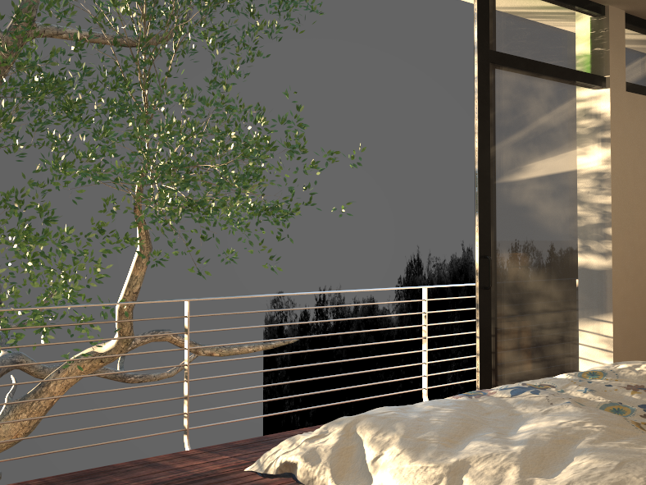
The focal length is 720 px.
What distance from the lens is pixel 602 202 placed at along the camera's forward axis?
4140 millimetres

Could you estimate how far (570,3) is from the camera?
397cm

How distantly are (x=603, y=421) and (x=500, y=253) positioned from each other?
74.7 inches

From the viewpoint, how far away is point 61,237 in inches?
246

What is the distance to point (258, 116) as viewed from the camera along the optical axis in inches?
280

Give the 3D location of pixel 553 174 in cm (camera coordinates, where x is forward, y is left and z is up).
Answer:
(389, -127, 37)

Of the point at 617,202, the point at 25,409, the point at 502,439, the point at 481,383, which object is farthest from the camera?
the point at 25,409

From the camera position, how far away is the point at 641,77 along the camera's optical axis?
4.38 meters

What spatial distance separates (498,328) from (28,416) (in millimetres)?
7922

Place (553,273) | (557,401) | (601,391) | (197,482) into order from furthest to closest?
1. (553,273)
2. (197,482)
3. (601,391)
4. (557,401)

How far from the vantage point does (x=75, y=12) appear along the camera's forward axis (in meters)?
6.62

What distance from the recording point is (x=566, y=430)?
174 centimetres

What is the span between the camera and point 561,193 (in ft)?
12.9

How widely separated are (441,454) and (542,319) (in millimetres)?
2320

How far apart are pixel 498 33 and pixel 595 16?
2.88 ft

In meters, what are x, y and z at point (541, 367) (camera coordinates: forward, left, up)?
(3.83, -1.17, -0.67)

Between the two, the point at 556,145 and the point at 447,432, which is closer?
the point at 447,432

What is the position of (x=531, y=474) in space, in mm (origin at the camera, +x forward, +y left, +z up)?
(1522, -443, -493)

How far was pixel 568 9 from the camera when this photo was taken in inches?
156

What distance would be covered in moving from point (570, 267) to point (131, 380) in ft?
35.3

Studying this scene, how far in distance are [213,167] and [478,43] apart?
4036mm

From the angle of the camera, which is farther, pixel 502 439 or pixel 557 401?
pixel 557 401

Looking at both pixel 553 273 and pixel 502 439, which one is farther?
pixel 553 273
